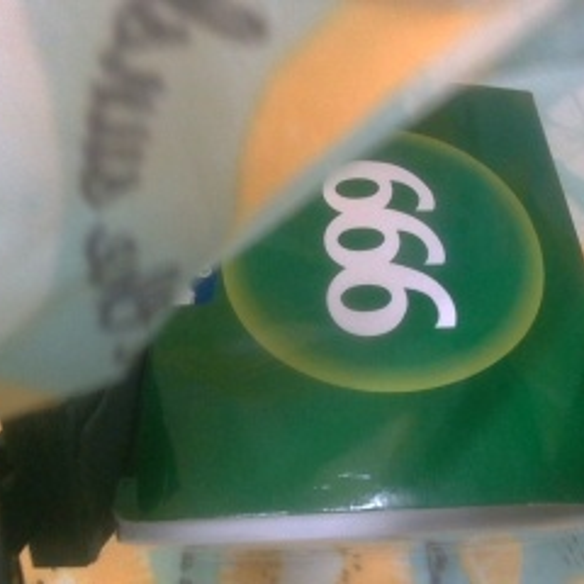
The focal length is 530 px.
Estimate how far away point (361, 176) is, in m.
0.09
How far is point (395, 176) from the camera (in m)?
0.09
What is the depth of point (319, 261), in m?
0.08
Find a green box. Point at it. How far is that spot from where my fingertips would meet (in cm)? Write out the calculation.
Where the fingertips would meet: at (369, 327), depth ≈ 11.4 cm
Green box: at (392, 366), depth ≈ 7.8 cm
Forward = object depth − fingertip depth = 7.8 − 11.4 = -3.6 cm
Right of the fingertips ≈ 0.1 cm
Down from the fingertips ≈ 0.3 cm
Distance = √(forward² + right² + down²) = √((-3.6)² + 0.1² + 0.3²) = 3.6 cm
